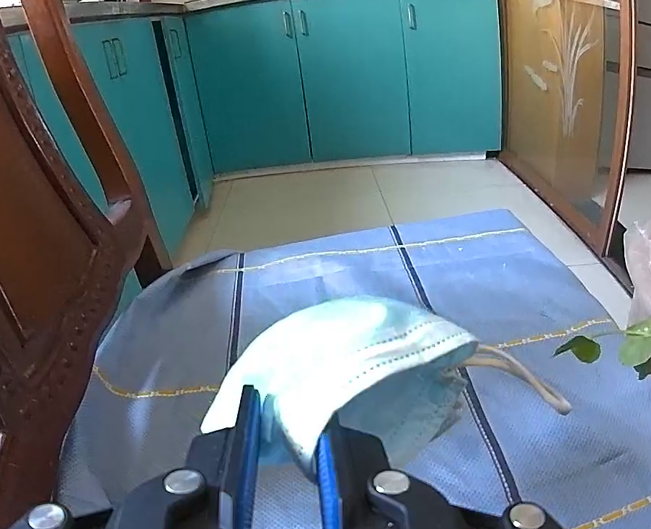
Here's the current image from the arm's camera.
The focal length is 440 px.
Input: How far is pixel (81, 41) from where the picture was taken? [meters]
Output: 0.737 meters
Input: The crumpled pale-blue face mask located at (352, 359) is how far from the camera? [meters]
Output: 0.112 meters
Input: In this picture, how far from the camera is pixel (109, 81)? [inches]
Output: 34.5 inches
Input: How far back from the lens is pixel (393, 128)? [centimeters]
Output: 174.9 centimeters
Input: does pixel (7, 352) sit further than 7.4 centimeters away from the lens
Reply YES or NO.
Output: YES
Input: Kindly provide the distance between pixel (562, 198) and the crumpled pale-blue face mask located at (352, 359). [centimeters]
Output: 150.3 centimeters
